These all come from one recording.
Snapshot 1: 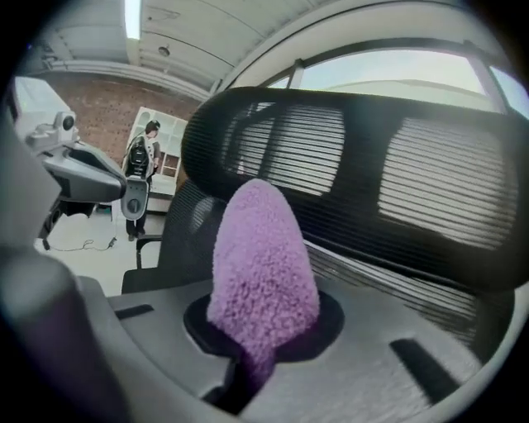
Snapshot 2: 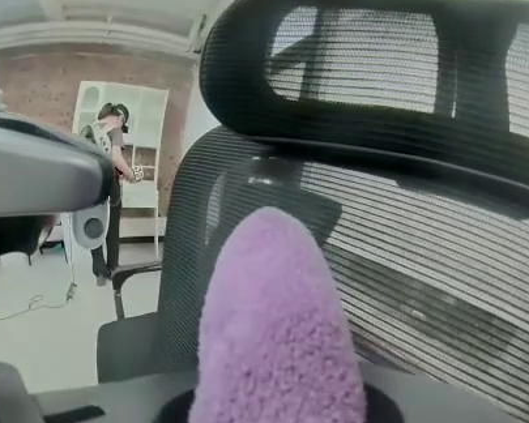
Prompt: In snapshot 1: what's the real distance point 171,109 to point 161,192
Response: 1.72 m

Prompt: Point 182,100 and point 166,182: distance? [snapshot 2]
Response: 1.14 m

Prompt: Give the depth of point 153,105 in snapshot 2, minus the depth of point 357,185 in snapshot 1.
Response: 2.09 m

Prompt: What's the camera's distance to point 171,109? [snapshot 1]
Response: 1.74 m

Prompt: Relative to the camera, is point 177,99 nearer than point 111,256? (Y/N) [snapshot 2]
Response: N

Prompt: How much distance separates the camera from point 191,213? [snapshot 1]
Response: 0.19 m

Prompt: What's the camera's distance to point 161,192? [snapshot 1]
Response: 1.72 m

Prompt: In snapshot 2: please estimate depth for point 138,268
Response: 0.64 m

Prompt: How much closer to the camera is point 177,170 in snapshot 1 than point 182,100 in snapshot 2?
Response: 0.48 m

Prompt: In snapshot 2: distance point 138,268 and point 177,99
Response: 2.68 m

